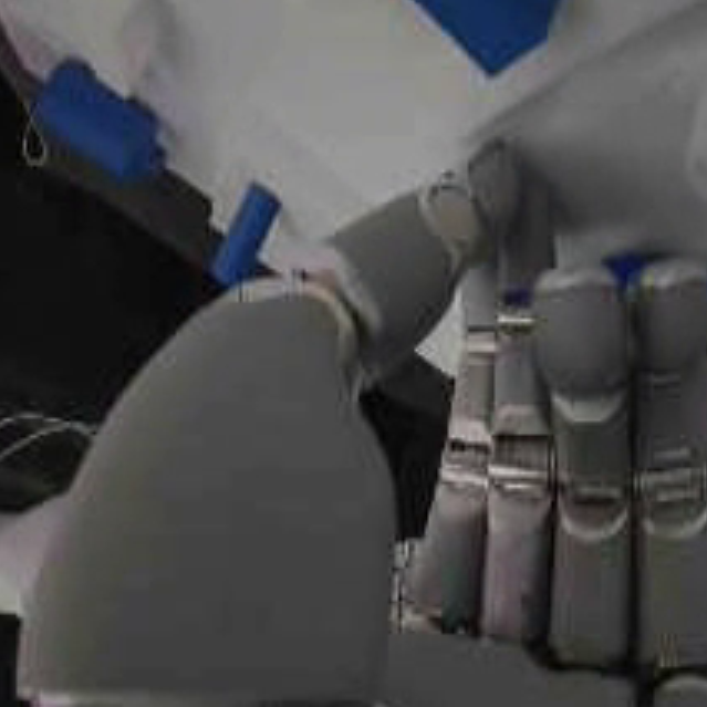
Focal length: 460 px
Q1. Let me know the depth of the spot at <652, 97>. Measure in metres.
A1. about 0.068 meters

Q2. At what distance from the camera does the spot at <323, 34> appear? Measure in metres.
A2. about 0.104 meters

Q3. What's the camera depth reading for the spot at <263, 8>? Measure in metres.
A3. about 0.108 meters

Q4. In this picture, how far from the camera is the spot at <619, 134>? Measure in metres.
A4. about 0.081 meters

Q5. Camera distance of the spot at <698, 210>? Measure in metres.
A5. about 0.082 meters

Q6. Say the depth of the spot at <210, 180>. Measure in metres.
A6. about 0.259 meters

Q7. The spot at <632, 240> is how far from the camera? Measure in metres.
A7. about 0.105 meters

